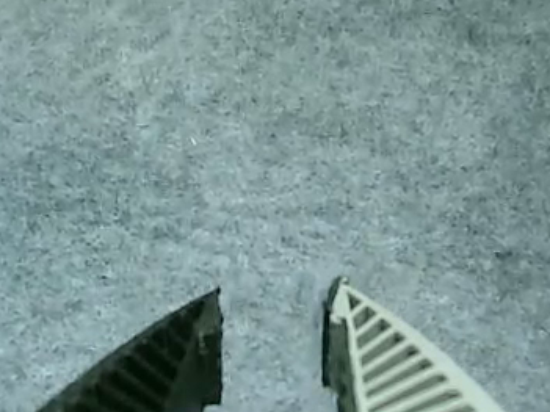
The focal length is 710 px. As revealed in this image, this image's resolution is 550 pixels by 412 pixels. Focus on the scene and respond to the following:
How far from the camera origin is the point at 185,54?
0.653ft

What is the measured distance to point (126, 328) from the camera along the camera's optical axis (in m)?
0.185

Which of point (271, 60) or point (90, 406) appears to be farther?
point (271, 60)

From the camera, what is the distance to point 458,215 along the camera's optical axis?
19.5 centimetres

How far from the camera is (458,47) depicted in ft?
0.667

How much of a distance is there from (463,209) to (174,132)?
0.082m

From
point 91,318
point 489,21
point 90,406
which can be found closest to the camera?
point 90,406

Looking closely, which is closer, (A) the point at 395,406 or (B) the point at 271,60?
(A) the point at 395,406

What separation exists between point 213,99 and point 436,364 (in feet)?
0.370

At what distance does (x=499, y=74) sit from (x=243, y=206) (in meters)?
0.082

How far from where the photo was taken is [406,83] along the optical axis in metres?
0.201

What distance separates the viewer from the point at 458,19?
0.672 feet

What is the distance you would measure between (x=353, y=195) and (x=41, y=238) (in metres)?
0.085

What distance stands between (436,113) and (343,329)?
99 mm

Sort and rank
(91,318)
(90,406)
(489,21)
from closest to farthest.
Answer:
(90,406)
(91,318)
(489,21)

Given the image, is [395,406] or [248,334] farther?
[248,334]

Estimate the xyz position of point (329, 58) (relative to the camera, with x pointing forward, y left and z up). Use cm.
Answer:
(20.1, -1.6, 4.2)

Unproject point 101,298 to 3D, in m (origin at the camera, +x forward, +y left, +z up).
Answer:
(0.186, 0.046, -0.024)

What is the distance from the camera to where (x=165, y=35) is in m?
0.200

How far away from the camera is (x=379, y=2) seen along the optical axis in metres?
0.205

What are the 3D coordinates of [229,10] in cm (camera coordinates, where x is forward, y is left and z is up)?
(20.2, 1.3, 5.6)

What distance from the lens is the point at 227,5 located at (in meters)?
0.202

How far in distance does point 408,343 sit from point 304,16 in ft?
0.389
